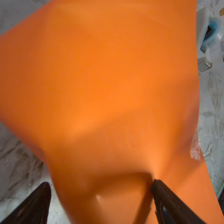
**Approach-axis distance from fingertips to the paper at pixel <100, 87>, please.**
1.4 centimetres

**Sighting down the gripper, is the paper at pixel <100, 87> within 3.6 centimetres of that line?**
no

